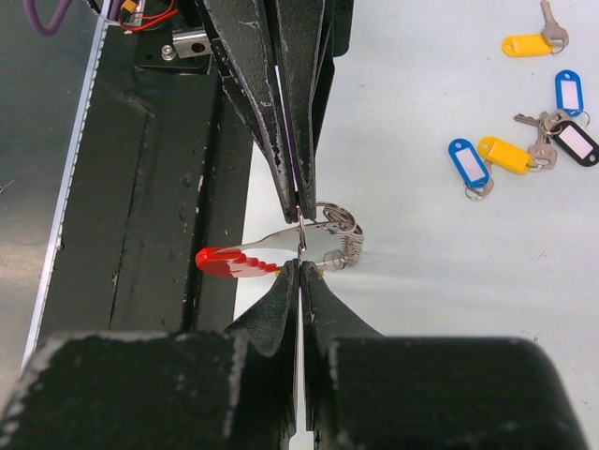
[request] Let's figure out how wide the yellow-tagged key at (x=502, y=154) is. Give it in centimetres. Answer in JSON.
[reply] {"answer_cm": 2.2}
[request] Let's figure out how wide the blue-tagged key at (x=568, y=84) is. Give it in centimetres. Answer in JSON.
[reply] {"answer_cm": 2.2}
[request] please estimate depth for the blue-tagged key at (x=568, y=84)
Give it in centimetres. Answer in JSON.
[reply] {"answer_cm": 33.4}
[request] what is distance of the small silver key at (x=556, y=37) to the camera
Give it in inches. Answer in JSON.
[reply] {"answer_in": 13.5}
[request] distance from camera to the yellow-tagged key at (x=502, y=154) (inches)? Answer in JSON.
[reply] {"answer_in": 12.6}
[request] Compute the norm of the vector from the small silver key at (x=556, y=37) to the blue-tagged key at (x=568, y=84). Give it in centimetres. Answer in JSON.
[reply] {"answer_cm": 5.0}
